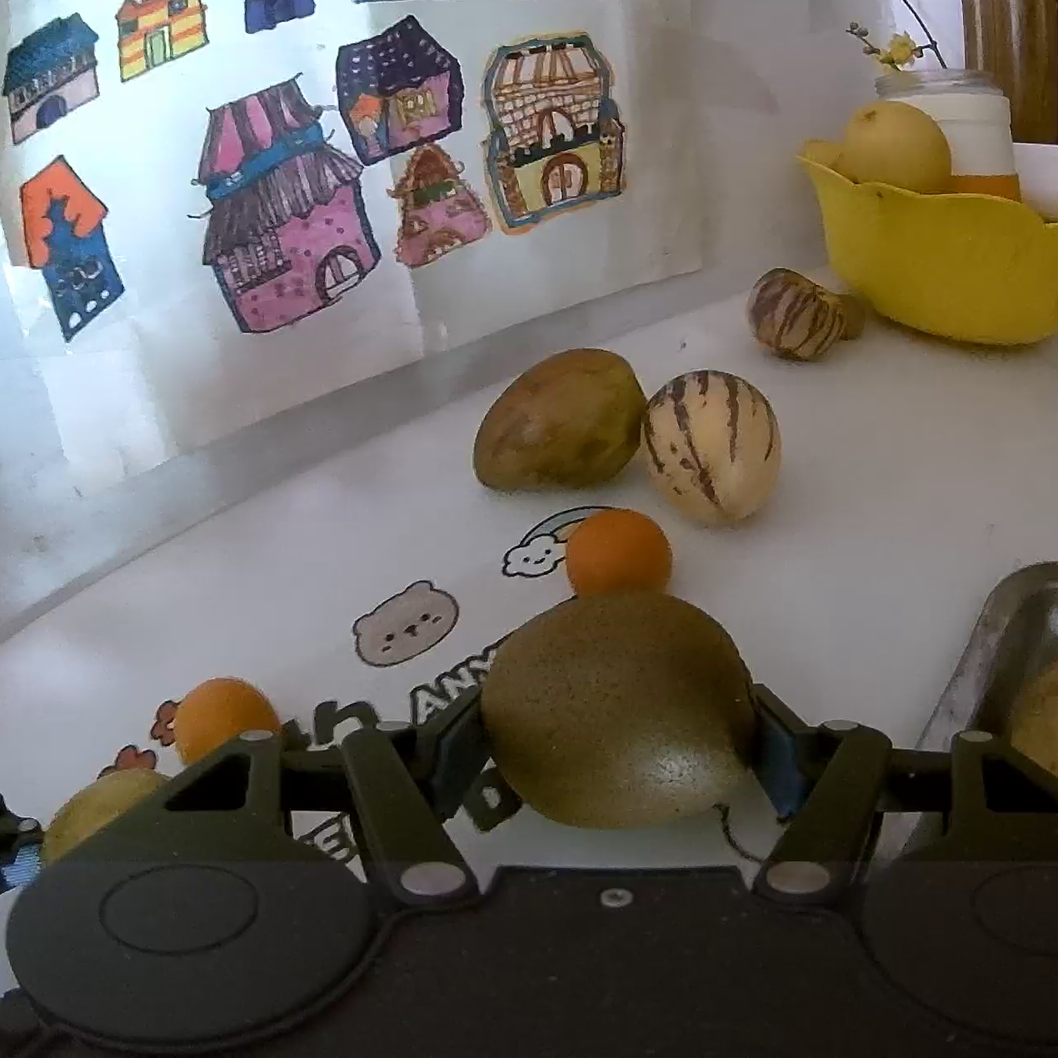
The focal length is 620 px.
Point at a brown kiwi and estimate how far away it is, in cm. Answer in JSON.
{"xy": [619, 713], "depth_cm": 10.9}
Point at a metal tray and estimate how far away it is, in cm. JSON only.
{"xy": [1019, 609], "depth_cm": 16.7}
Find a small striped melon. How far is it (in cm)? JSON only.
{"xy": [795, 313], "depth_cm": 28.8}
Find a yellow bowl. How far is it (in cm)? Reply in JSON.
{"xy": [956, 255], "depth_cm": 25.6}
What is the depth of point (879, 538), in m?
0.212
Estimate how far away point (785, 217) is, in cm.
37.5
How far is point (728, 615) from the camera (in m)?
0.194
